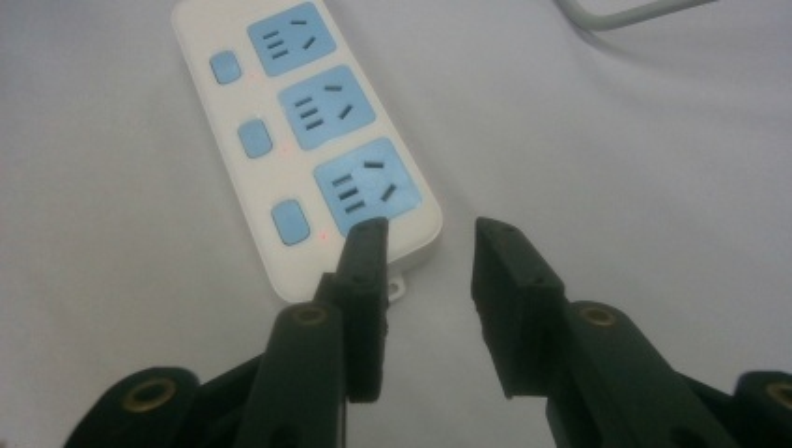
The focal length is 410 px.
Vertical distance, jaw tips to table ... 2.7 in
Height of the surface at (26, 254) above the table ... 0.0 in
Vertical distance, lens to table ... 7.0 in
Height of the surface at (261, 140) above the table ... 1.2 in
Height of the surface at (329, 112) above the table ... 1.2 in
